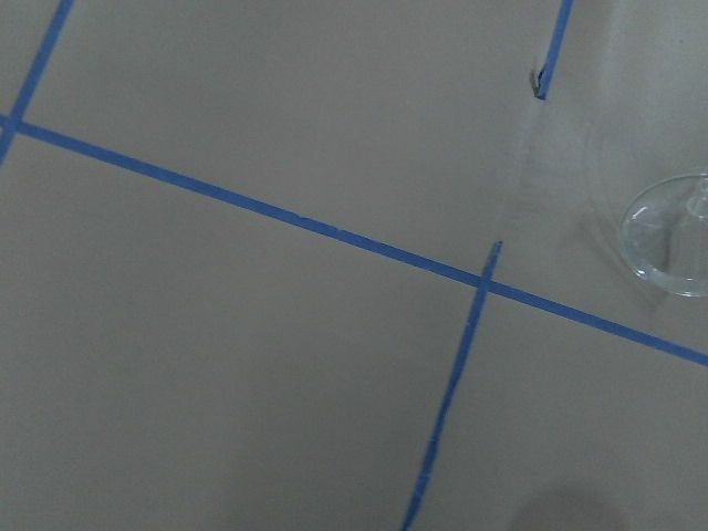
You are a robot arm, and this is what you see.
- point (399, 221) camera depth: 436 mm
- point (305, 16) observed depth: 440 mm
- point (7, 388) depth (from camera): 387 mm
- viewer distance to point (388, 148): 440 mm
